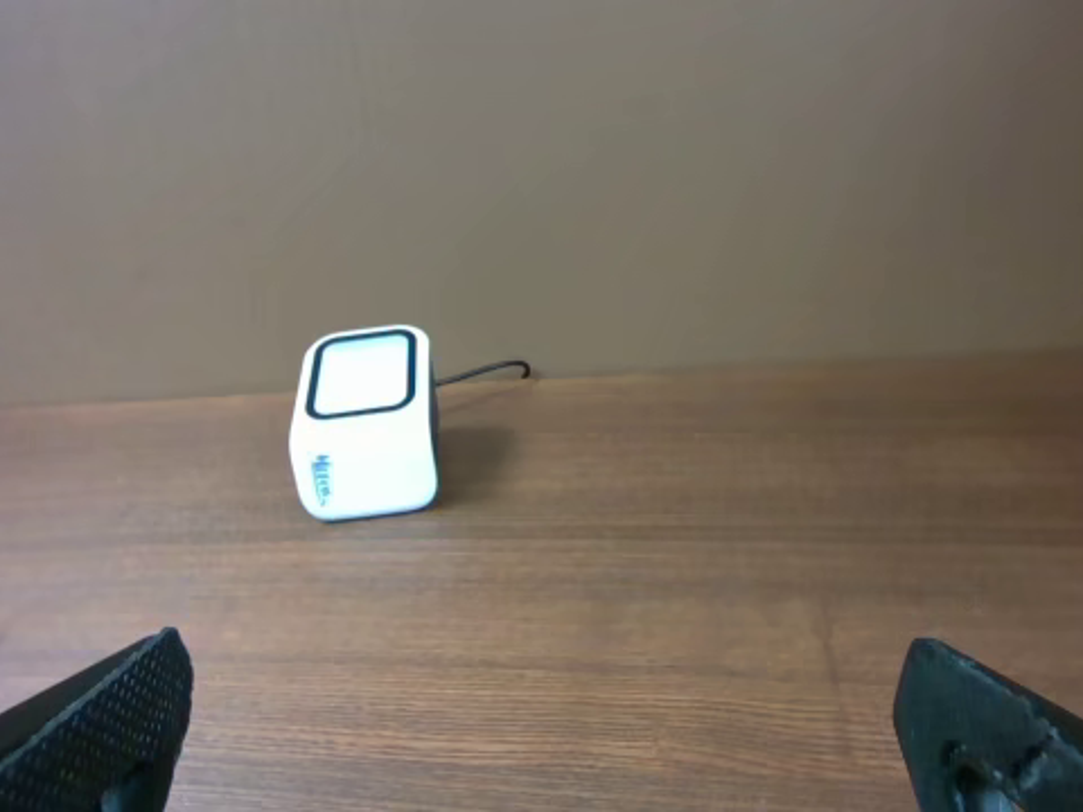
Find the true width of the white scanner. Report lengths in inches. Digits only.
3.6
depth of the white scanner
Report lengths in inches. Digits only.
17.9
